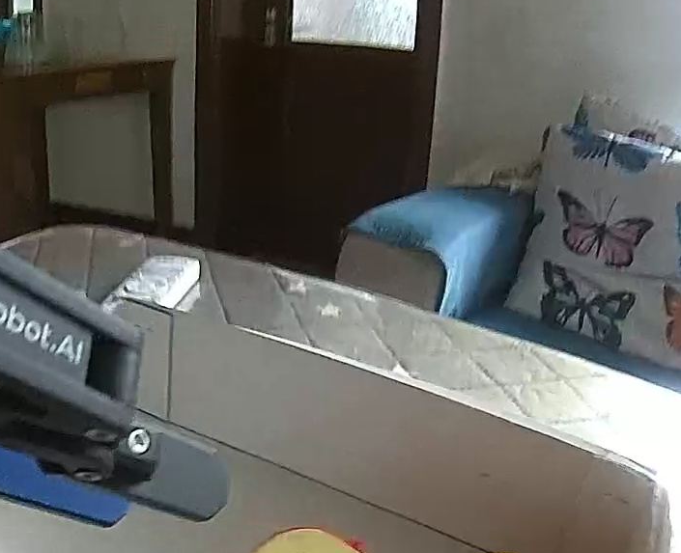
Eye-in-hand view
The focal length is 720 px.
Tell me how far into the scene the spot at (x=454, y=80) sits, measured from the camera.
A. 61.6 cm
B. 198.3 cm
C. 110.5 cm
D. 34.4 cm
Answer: B.
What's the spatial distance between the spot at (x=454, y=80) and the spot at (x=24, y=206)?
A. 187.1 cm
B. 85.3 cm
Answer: A.
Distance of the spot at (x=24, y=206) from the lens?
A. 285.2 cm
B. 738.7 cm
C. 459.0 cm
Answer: A.
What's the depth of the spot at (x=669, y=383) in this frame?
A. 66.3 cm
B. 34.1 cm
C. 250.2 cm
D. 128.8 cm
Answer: D.
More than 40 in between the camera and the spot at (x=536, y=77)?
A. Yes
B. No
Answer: A.
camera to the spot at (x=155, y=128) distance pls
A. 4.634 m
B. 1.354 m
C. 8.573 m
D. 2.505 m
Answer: D.
